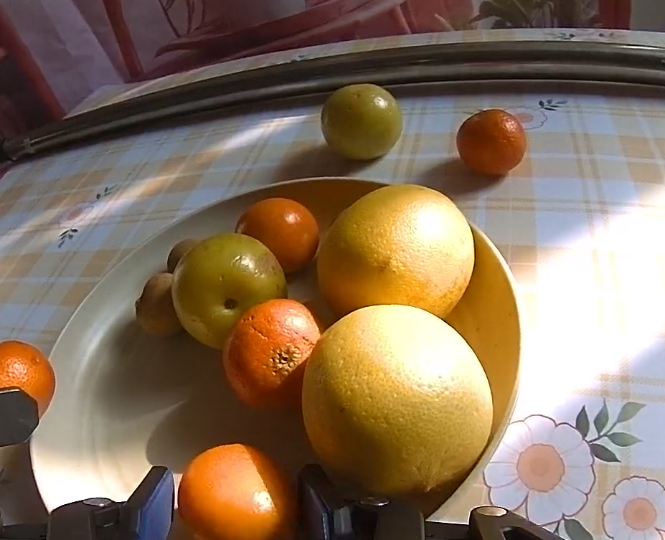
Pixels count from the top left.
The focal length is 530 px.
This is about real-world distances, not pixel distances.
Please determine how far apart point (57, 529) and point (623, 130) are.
My estimate is 0.337 m.
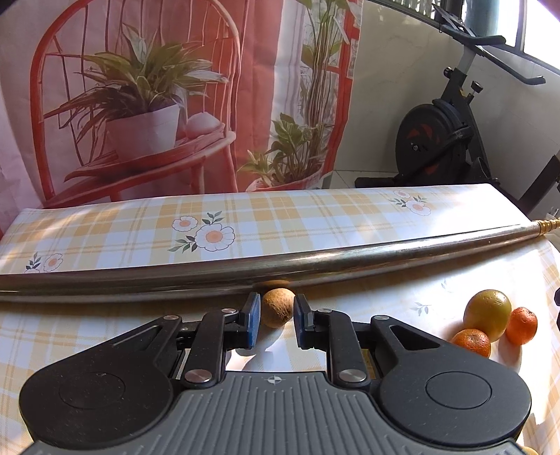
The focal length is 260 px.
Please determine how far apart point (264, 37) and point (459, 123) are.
My estimate is 0.860 m.
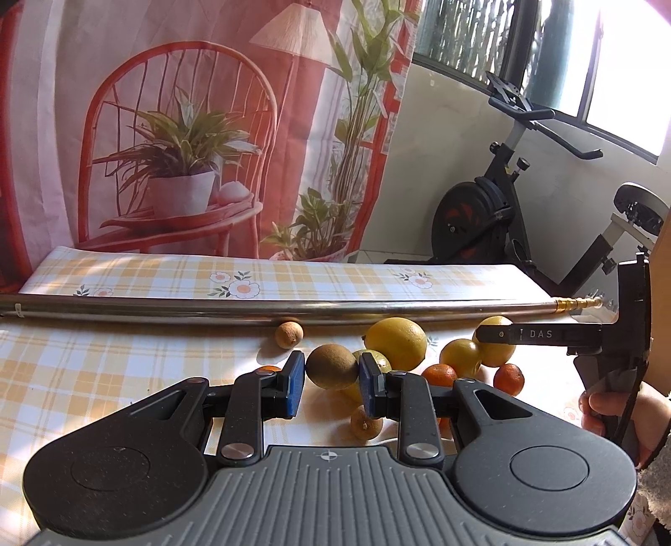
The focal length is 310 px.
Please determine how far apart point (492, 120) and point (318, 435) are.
My estimate is 1.666 m.
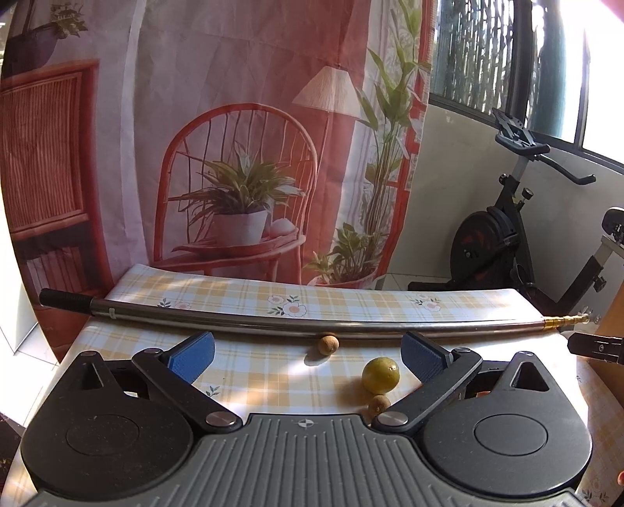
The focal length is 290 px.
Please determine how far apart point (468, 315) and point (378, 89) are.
My estimate is 0.663 m.
